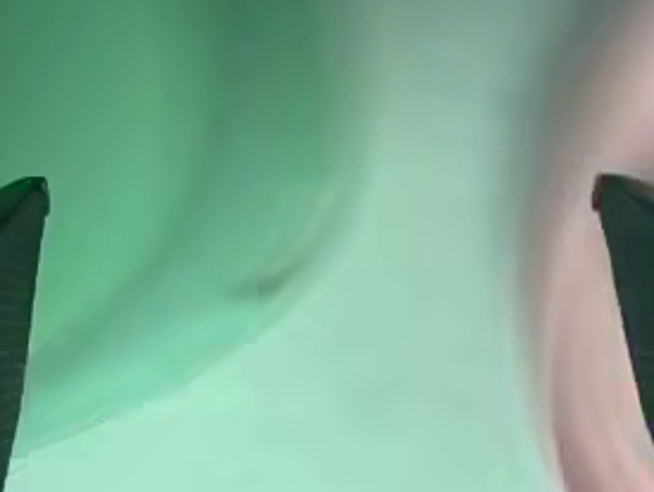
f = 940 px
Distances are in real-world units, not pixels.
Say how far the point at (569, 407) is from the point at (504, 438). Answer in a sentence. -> The point at (569, 407) and the point at (504, 438) are 0.015 metres apart.
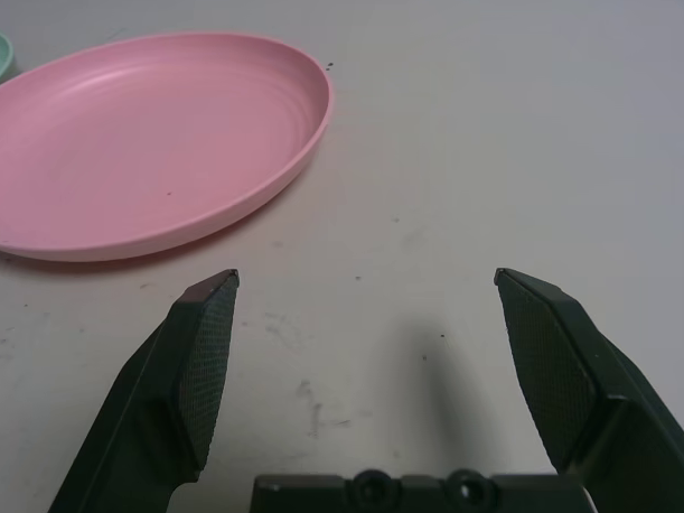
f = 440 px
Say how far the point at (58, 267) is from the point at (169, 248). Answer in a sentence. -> The point at (58, 267) and the point at (169, 248) are 0.047 metres apart.
